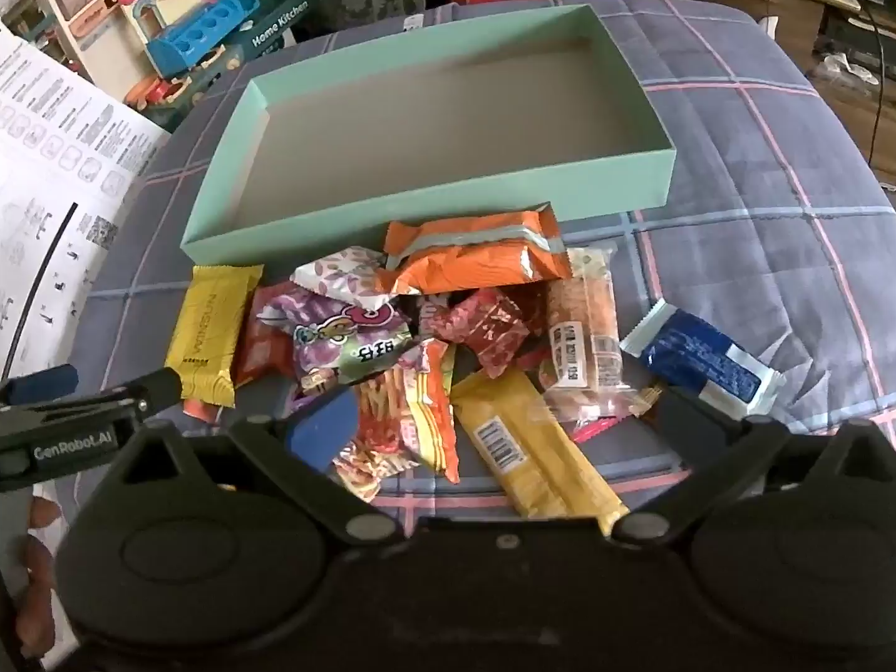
Input: If the orange pack seen at column 448, row 255 and the blue-white pack seen at column 677, row 346 traded places, would the orange pack seen at column 448, row 255 then be on the right or left of the blue-white pack seen at column 677, row 346 in the photo?
A: left
B: right
Output: B: right
Input: If I tell someone standing where the camera is to look right of the orange pack seen at column 448, row 255 to find the blue-white pack seen at column 677, row 346, is that correct advice?
A: yes
B: no
Output: A: yes
